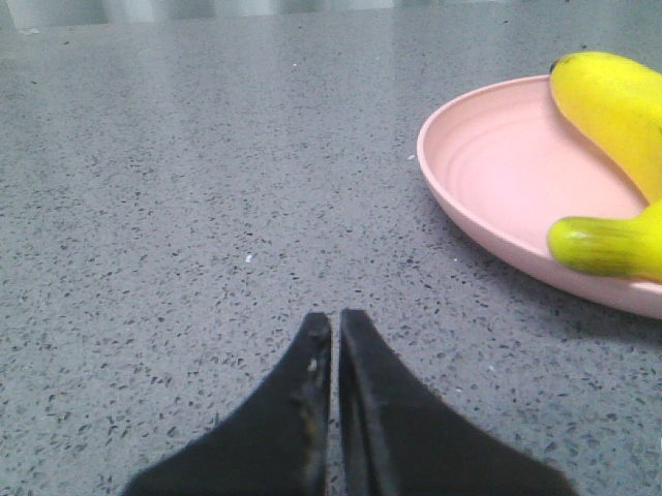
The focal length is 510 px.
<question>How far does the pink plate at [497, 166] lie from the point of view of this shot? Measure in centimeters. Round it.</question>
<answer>27 cm</answer>
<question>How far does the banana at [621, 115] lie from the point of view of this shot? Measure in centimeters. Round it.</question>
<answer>23 cm</answer>
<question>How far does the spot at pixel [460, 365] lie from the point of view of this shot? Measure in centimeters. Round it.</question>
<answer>17 cm</answer>
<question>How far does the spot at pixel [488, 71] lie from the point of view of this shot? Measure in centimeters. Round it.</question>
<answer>41 cm</answer>
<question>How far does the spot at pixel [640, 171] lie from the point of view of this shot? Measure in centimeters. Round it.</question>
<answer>22 cm</answer>
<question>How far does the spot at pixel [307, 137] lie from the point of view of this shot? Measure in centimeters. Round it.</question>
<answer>32 cm</answer>
